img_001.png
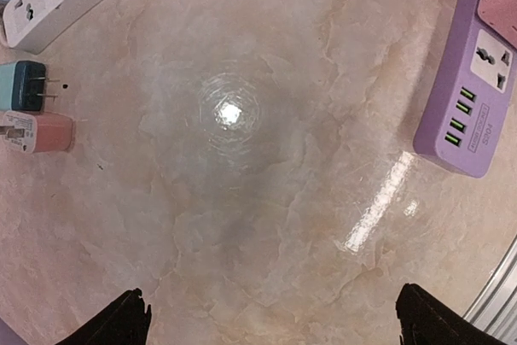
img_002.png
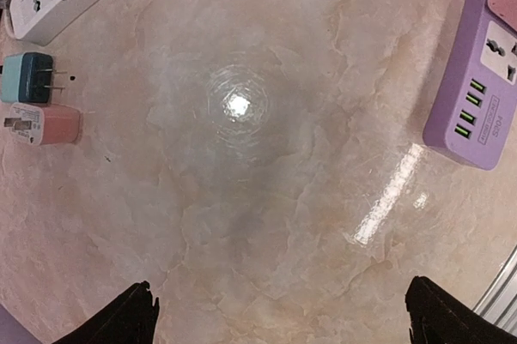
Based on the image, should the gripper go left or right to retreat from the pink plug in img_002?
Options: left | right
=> right
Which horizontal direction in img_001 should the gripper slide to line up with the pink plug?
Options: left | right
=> left
